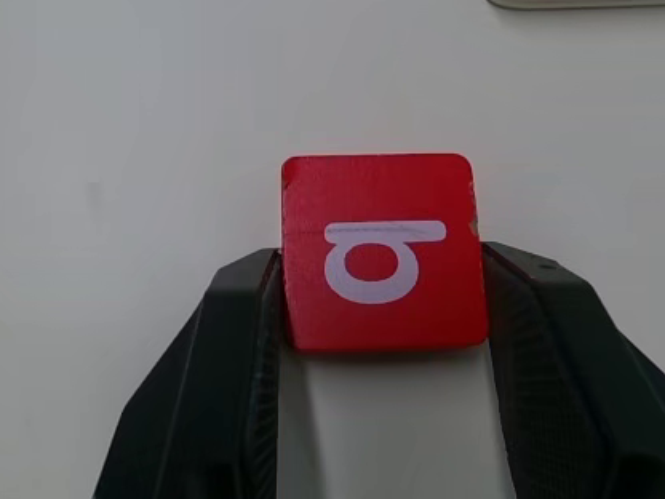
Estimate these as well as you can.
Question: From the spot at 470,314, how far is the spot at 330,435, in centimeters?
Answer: roughly 3.2 cm

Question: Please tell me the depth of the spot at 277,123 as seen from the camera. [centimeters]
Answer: About 11.7 cm.

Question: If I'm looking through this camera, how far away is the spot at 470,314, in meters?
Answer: 0.092 m, roughly.

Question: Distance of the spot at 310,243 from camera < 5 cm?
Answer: No

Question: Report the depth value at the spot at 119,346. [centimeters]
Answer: Looks like 10.6 cm.

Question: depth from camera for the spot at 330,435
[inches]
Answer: It's about 4.1 in away.

